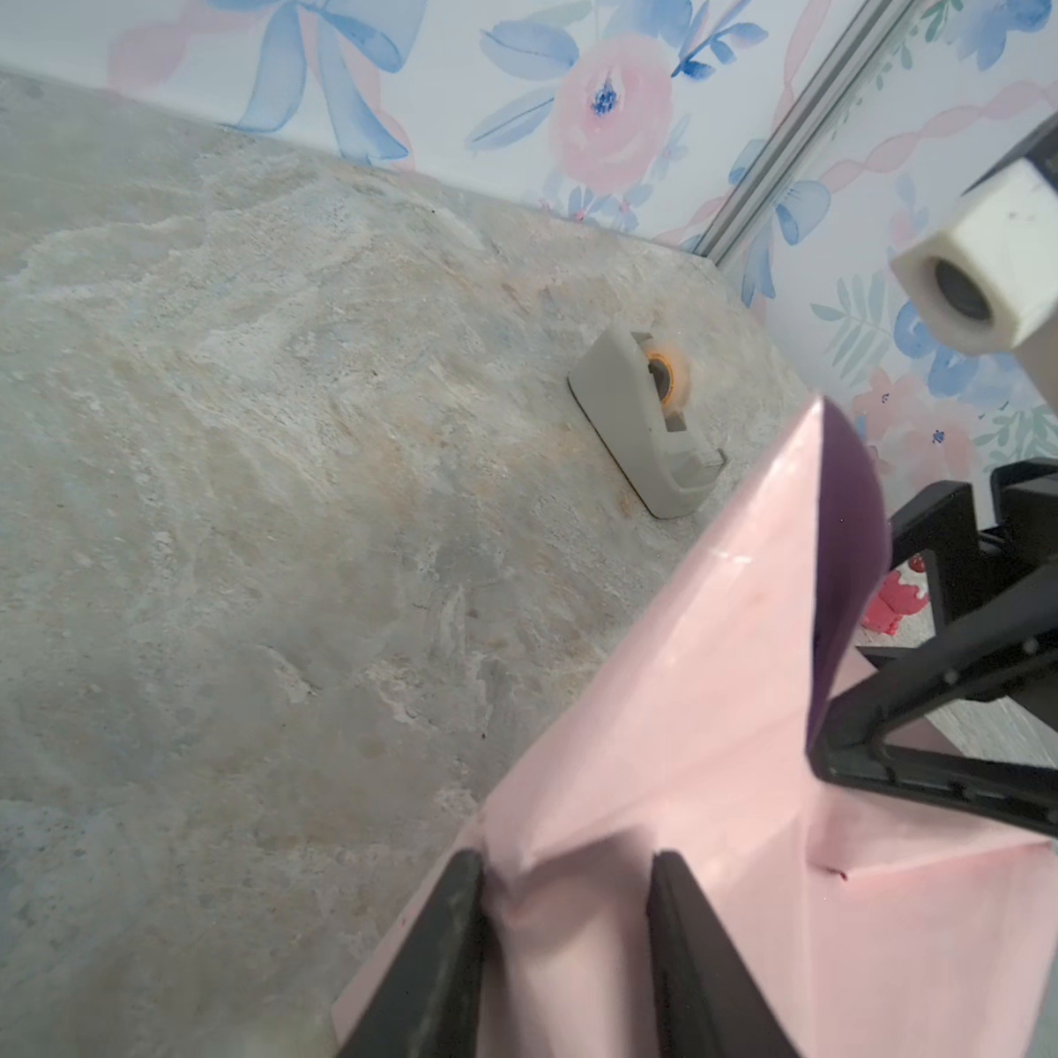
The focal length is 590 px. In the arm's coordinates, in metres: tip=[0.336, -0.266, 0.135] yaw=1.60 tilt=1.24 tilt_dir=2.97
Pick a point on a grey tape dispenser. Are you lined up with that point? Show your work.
Grey tape dispenser: pixel (643, 421)
Where the gripper would land if lowered straight down: (575, 873)
Offset right in the picture ≈ 0.101 m
Offset up in the picture ≈ 0.265 m
Picture right, in the arm's axes = (cos(yaw), sin(yaw)) = (cos(1.60), sin(1.60)) = (-0.029, 1.000)
Picture up, in the arm's axes = (-sin(yaw), cos(yaw)) = (-1.000, -0.029)
Move = offset right * picture right + offset up * picture up = 0.101 * (-0.029, 1.000) + 0.265 * (-1.000, -0.029) = (-0.268, 0.093) m
Target = tip + move = (0.336, -0.266) + (-0.268, 0.093) = (0.068, -0.173) m
Length of the move = sqrt((-0.268)^2 + 0.093^2) = 0.284 m
Lined up (within 0.02 m)? 0.284 >= 0.02, so no
